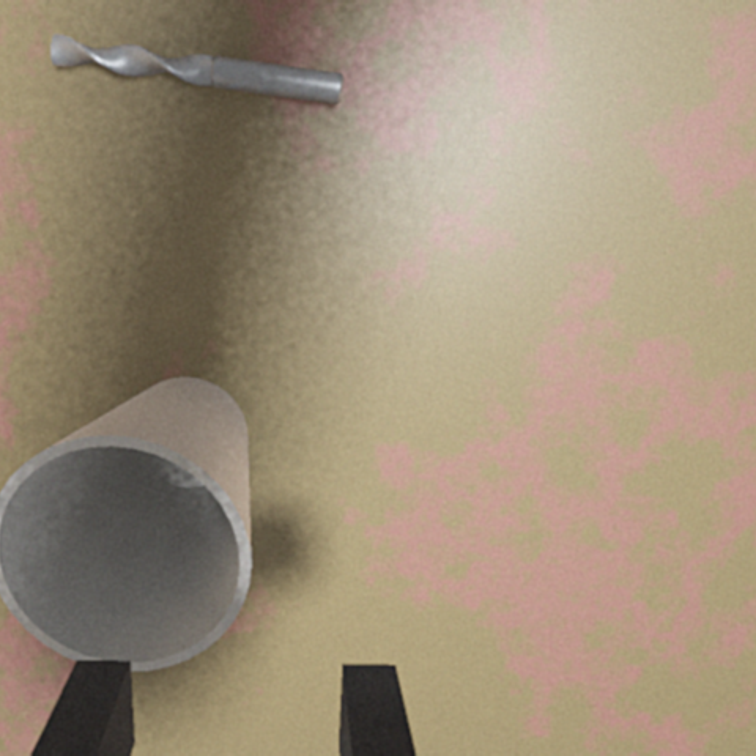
According to the wrist camera, the drill bit sits relative to the claw's center line at 6.0 inches up.
The forward offset of the cup from the gripper's fingertips along the tool axis is 3.8 inches.
Going by the hand-eye camera, the hand must shift toward the surface at column 87, row 163 up.
Relative to the end effector, the cup falls on the left.
The straight-line distance between the gripper tips and the surface at column 706, row 487 is 9.0 inches.
With respect to the fingers, the drill bit is located on the left.
